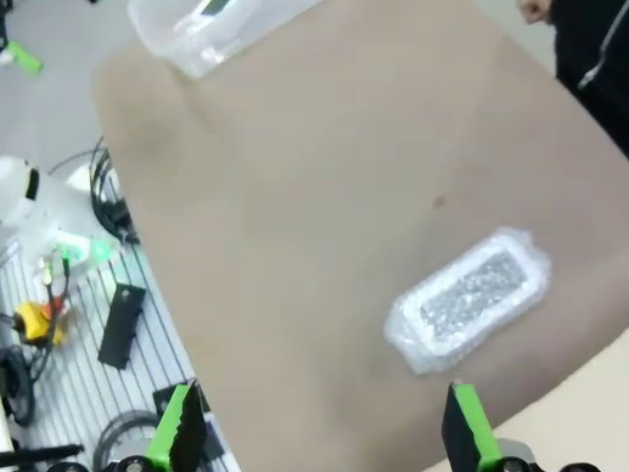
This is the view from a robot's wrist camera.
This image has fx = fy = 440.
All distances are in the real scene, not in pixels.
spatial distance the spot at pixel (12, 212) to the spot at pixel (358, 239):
55.8 centimeters
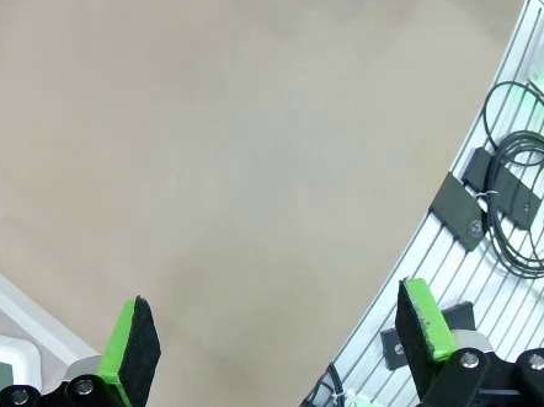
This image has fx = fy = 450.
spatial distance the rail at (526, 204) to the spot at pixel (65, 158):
66.5 centimeters
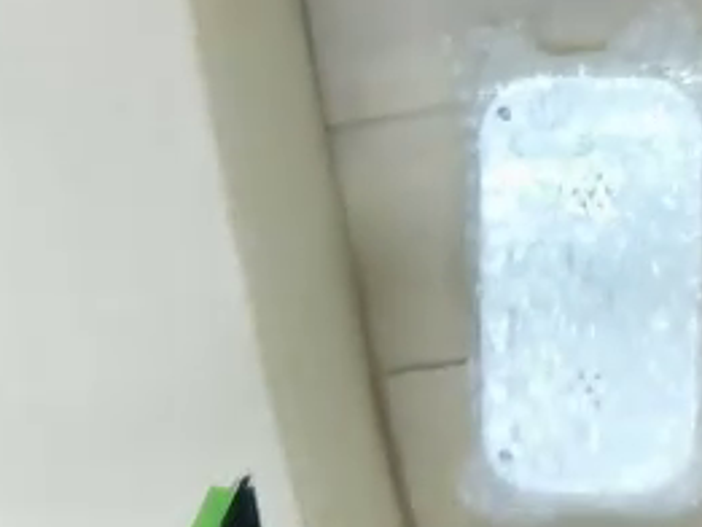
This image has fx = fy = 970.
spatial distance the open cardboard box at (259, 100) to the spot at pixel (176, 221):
5.4 centimeters
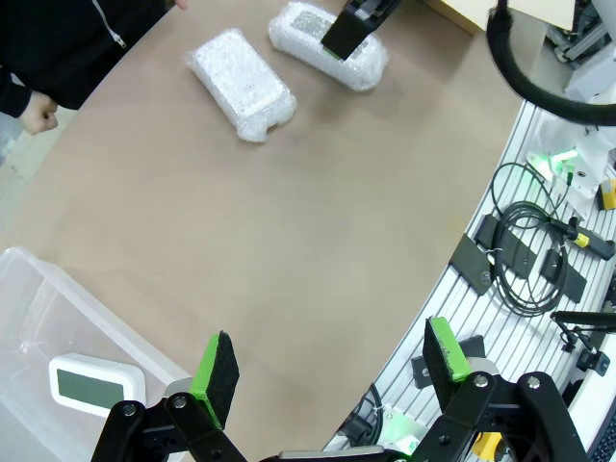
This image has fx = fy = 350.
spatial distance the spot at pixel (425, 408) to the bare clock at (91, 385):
56.6 centimeters
